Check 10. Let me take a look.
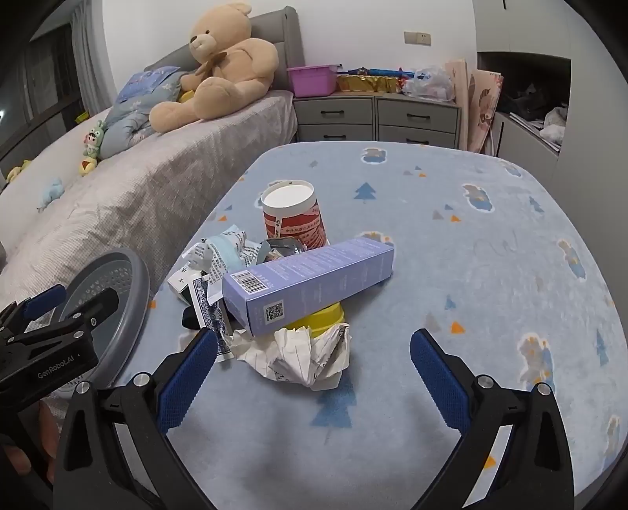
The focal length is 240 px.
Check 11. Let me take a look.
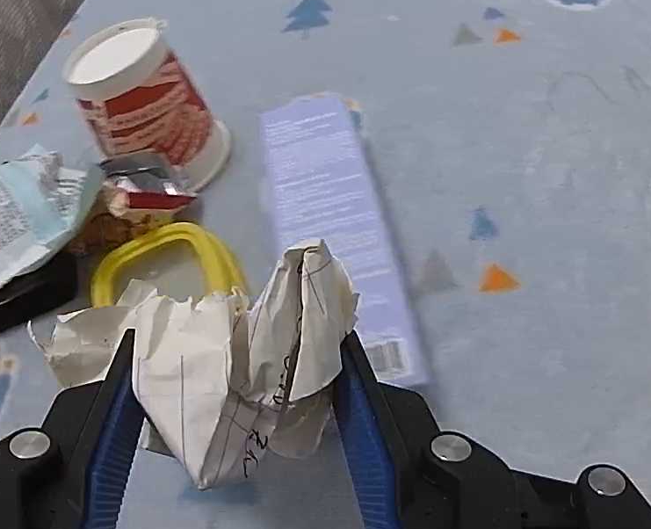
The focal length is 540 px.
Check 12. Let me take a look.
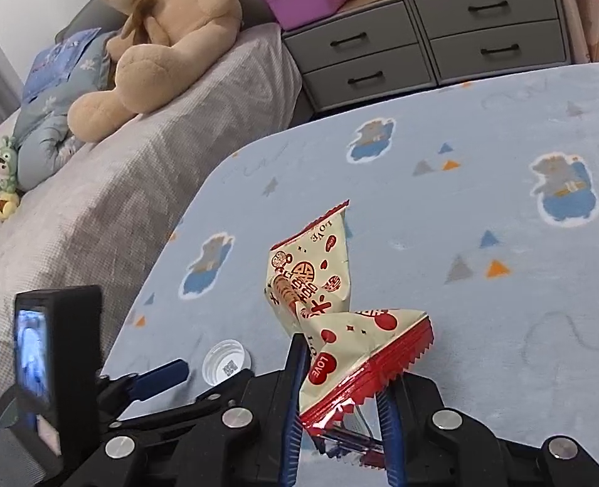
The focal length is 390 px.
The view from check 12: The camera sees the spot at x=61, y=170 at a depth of 49 inches.
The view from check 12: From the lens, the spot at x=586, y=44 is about 33 inches away.
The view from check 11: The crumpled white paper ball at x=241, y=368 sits 4 inches from the camera.
